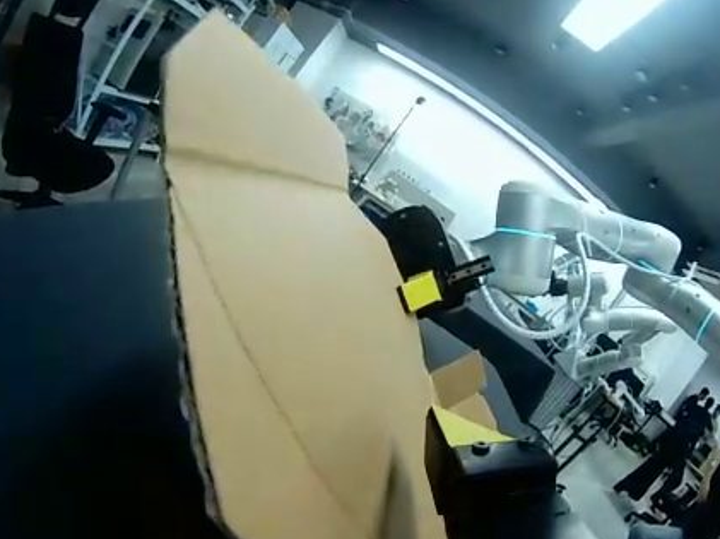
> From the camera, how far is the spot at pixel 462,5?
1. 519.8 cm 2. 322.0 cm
2.
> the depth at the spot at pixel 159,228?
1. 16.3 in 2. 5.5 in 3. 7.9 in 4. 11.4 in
1.
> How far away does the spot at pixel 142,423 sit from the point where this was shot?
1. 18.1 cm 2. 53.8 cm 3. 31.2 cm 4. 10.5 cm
1.
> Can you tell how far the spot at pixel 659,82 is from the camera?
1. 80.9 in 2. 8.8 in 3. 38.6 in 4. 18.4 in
1.
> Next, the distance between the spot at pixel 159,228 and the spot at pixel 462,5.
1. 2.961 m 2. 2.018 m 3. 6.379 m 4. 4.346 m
4.
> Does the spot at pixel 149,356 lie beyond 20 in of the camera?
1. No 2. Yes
1.
